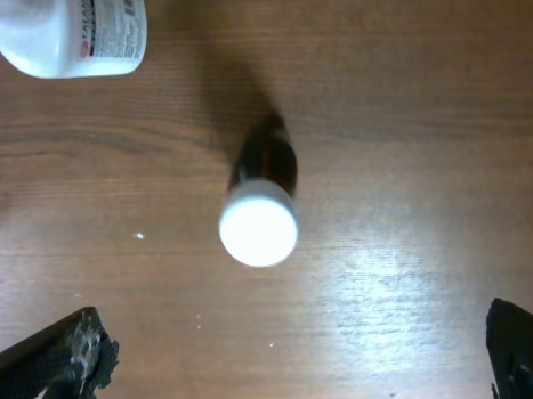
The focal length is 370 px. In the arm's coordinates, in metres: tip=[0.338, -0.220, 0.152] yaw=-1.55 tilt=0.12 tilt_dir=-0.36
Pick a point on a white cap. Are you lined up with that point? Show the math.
White cap: at (258, 224)
Going straight down, the gripper lands at: (274, 246)
Error right in the picture ≈ -0.006 m
Error up in the picture ≈ 0.010 m
Picture right, in the arm's axes = (cos(yaw), sin(yaw)) = (cos(-1.55), sin(-1.55)) = (0.021, -1.000)
Picture up, in the arm's axes = (-sin(yaw), cos(yaw)) = (1.000, 0.021)
Move = error right × picture right + error up × picture up = -0.006 × (0.021, -1.000) + 0.010 × (1.000, 0.021) = (0.010, 0.006) m
Goal = tip + move = (0.338, -0.220) + (0.010, 0.006) = (0.348, -0.214) m
Length of the move = √(0.010² + 0.006²) = 0.012 m
Lined up (within 0.02 m)? 0.012 < 0.02, so yes
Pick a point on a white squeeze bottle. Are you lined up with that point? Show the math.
White squeeze bottle: at (66, 32)
Going straight down, the gripper lands at: (274, 246)
Error right in the picture ≈ -0.074 m
Error up in the picture ≈ 0.077 m
Picture right, in the arm's axes = (cos(yaw), sin(yaw)) = (cos(-1.55), sin(-1.55)) = (0.021, -1.000)
Picture up, in the arm's axes = (-sin(yaw), cos(yaw)) = (1.000, 0.021)
Move = error right × picture right + error up × picture up = -0.074 × (0.021, -1.000) + 0.077 × (1.000, 0.021) = (0.075, 0.076) m
Goal = tip + move = (0.338, -0.220) + (0.075, 0.076) = (0.413, -0.144) m
Length of the move = √(0.075² + 0.076²) = 0.107 m
Lined up (within 0.02 m)? 0.107 ≥ 0.02, so no
